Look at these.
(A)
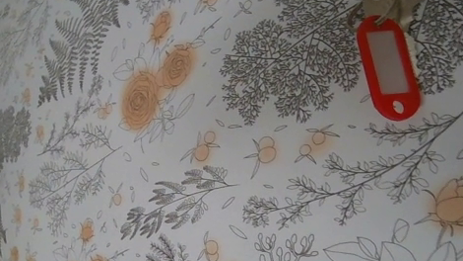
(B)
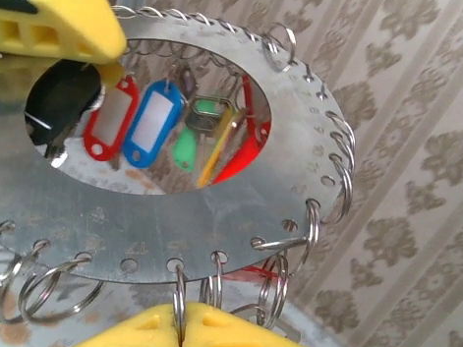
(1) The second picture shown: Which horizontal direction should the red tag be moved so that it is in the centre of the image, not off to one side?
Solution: Right
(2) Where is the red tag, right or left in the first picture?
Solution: Right
